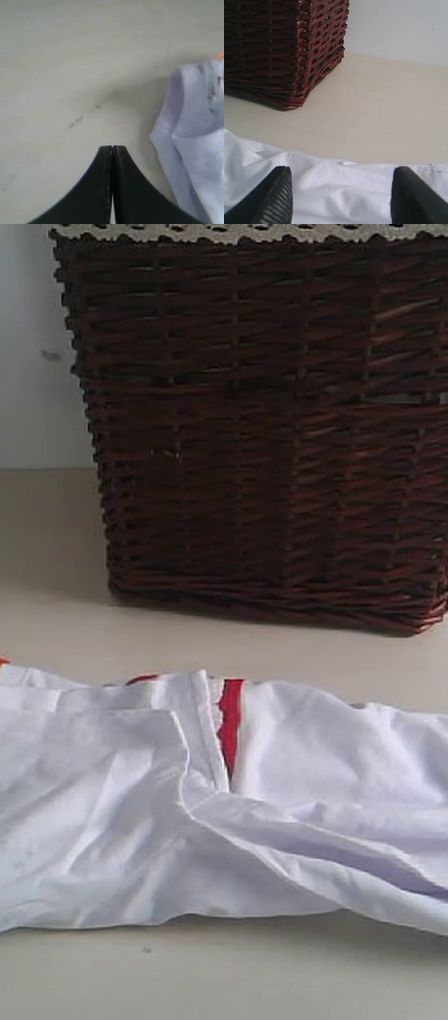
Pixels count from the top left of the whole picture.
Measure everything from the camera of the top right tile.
gripper tip distance to the basket @ <250, 29> = 13.3 inches
